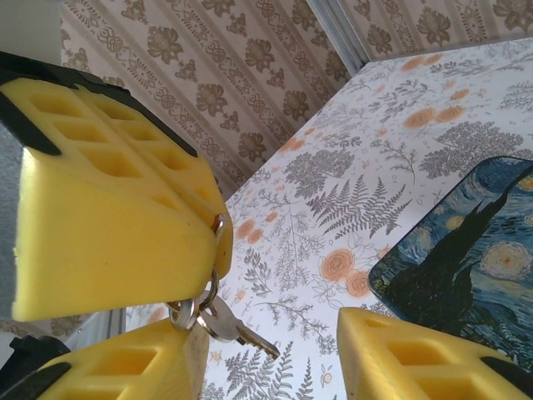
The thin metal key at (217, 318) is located 2 centimeters from the end effector's fingertips.
